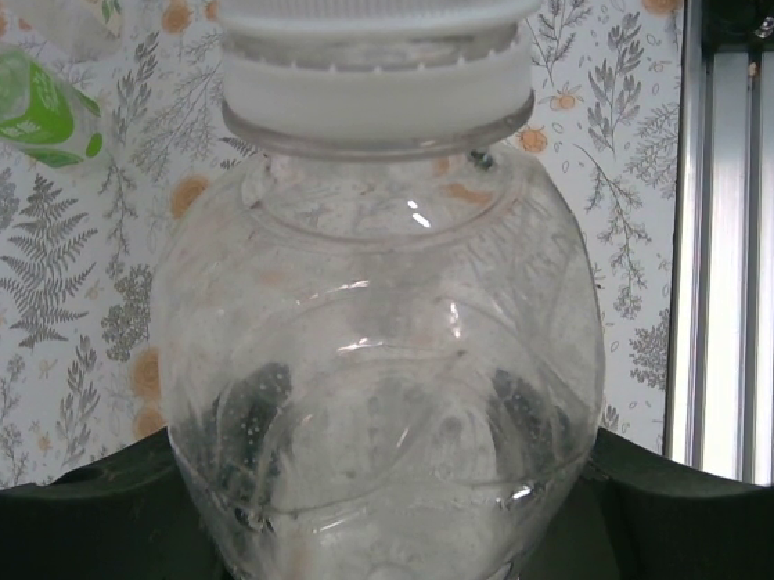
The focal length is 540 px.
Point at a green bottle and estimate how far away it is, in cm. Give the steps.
Pixel: (4, 94)
Edges: (4, 140), (42, 66)
Size in pixels = sqrt((42 - 4)**2 + (140 - 66)**2) = 83 px
Real size ~ 6.1 cm
Depth = focal length * real size / size in pixels = 540 * 6.1 / 83 = 39.7 cm
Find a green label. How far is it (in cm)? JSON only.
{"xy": [47, 122], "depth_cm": 40.0}
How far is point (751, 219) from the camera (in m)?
0.361
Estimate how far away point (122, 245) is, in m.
0.459
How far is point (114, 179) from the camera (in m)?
0.472
